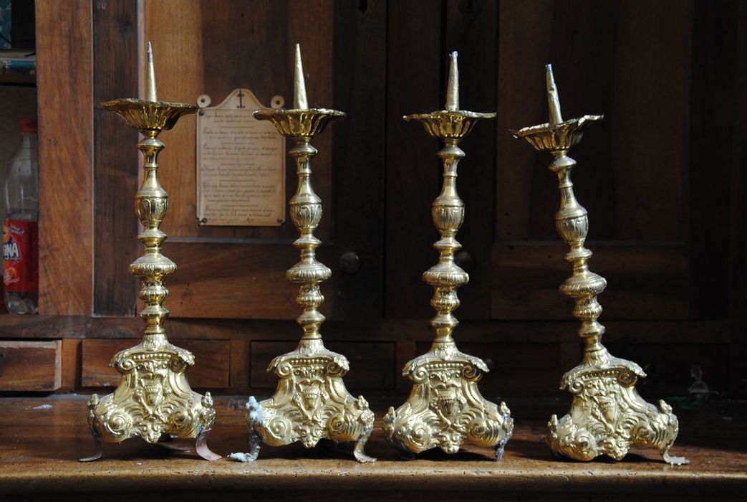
Which object, the spot at pixel (x=579, y=104) or the candlestick base located at (x=309, y=404), has more distance to the camera?
Answer:
the spot at pixel (x=579, y=104)
How long would a straight line from the wooden drawer front located at (x=195, y=376) to the candlestick base located at (x=309, y=404) be?
Answer:
41 cm
How far into the scene is the framed paper notice, counting from the camera?
Answer:
209 cm
The curved metal foot located at (x=253, y=432) — depth?
Answer:
173 cm
Check whether the distance from the camera to the wooden drawer front located at (x=195, y=376) is below 100 cm. True or false?
Answer:
false
What depth does the camera see the brass candlestick located at (x=311, y=361) at?
Answer:
174 cm
How far is the curved metal foot located at (x=253, y=432) to the spot at pixel (x=75, y=12)?
Answer:
74 cm
